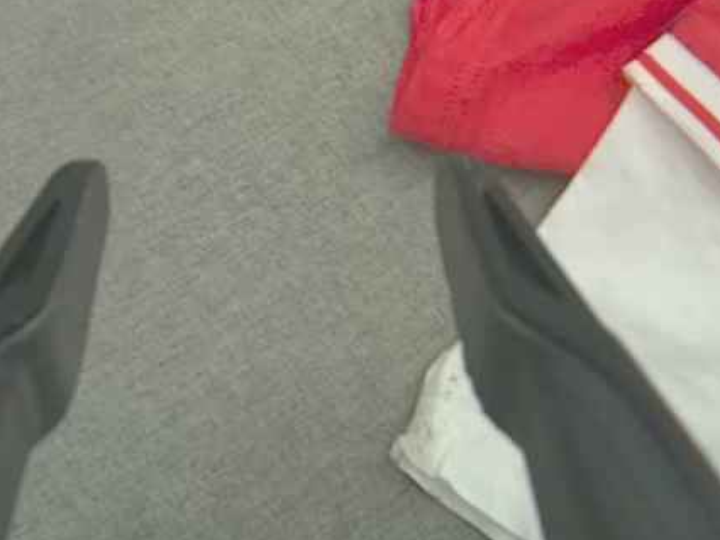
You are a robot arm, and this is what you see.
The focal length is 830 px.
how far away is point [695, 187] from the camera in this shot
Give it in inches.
9 in

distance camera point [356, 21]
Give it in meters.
0.27 m

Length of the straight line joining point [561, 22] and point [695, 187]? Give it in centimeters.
6 cm

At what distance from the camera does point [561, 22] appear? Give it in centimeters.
24 cm

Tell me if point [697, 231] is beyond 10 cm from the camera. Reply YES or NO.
YES

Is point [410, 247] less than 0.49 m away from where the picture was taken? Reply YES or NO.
YES

